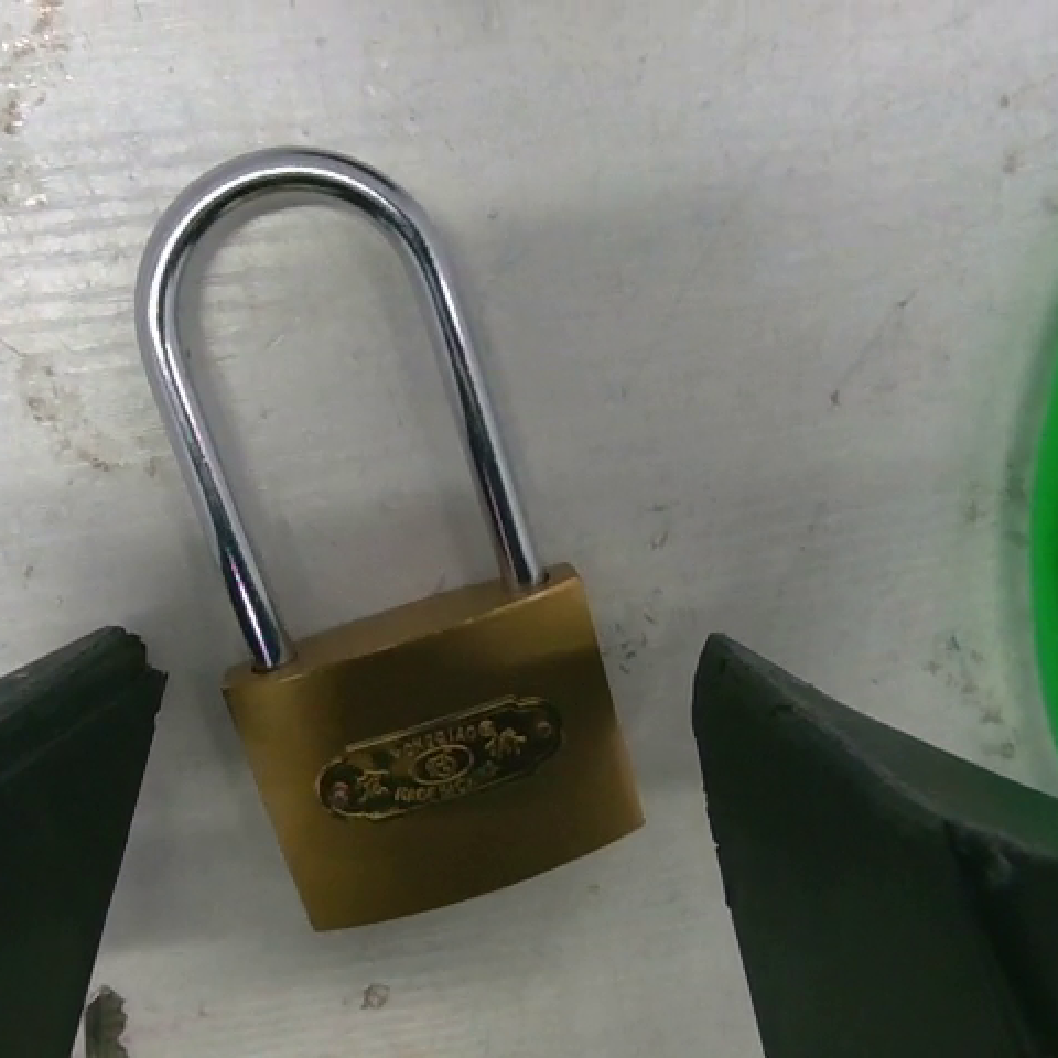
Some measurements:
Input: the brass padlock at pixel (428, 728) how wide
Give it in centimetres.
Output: Maybe 4.7 centimetres.
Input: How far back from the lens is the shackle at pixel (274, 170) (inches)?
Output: Its depth is about 5.4 inches.
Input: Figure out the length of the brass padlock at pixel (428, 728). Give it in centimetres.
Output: Best guess, 12.0 centimetres.
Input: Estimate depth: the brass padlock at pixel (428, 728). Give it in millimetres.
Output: Looks like 147 millimetres.
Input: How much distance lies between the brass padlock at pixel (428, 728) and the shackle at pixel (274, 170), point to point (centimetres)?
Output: Around 8.5 centimetres.
